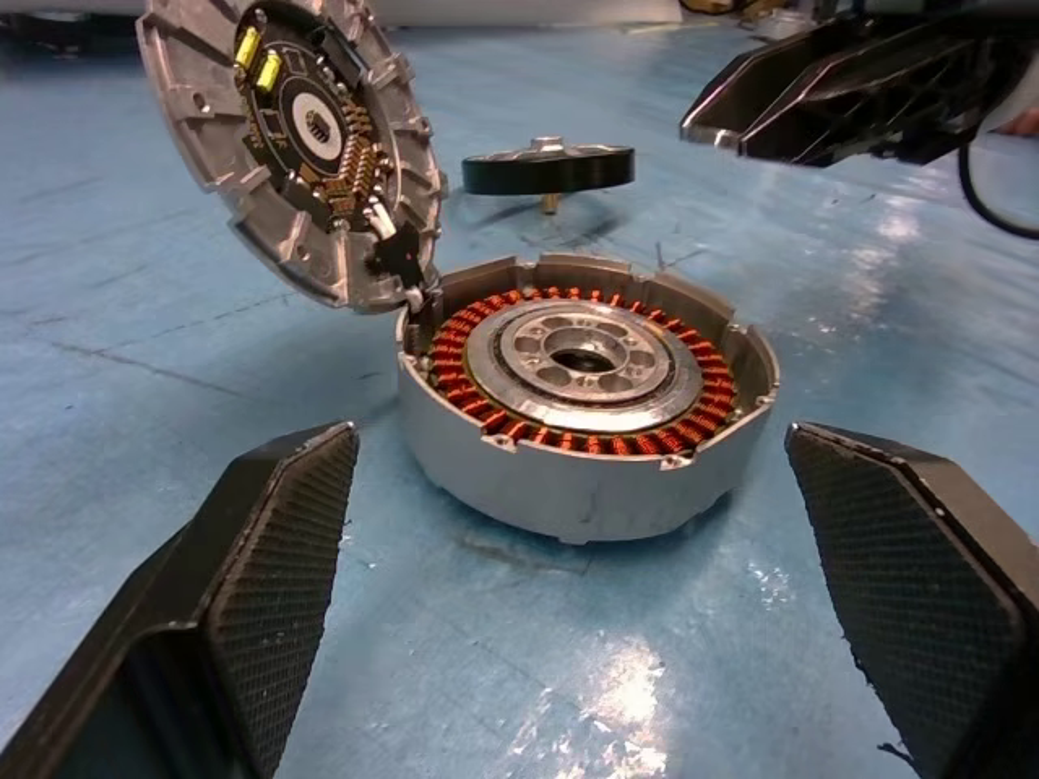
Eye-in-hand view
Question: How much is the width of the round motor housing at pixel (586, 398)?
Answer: 3.2 inches

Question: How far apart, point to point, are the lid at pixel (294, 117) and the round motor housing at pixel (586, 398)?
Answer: 3.6 inches

